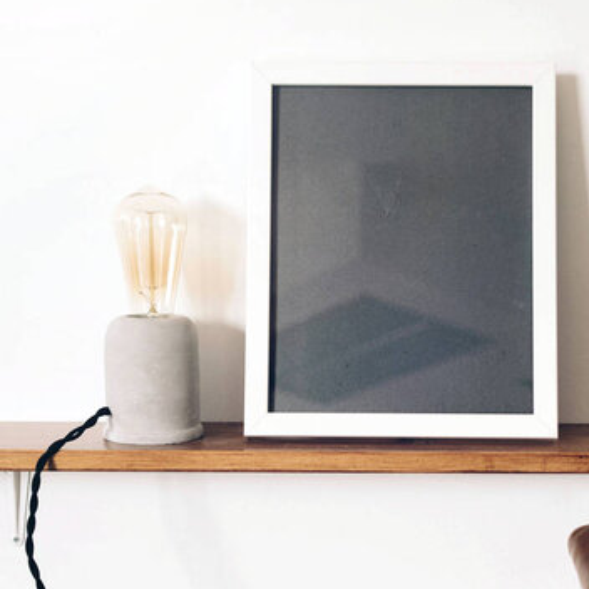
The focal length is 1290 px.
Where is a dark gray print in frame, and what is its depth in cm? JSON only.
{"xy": [402, 251], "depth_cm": 114.4}
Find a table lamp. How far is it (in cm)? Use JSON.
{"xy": [153, 330], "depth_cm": 110.1}
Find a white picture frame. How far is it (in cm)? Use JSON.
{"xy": [539, 260], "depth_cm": 113.9}
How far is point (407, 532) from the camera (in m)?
1.216
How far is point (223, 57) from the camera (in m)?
1.194
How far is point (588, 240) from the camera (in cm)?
119.4
